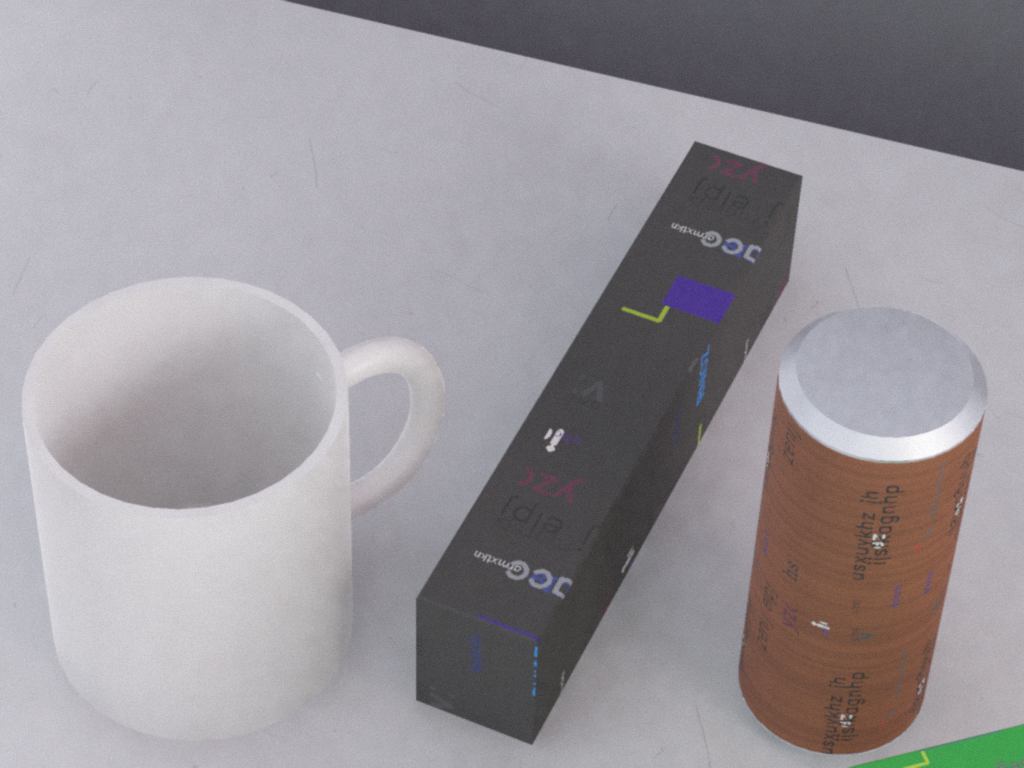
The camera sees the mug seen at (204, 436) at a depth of 87.7 centimeters.
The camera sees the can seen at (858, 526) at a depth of 77.0 centimeters.
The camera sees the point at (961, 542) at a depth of 90.2 centimeters.
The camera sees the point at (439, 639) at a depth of 83.1 centimeters.
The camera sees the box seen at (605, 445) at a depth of 86.0 centimeters.
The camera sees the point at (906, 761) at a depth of 64.3 centimeters.
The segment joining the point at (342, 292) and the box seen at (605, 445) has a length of 14.0 centimeters.
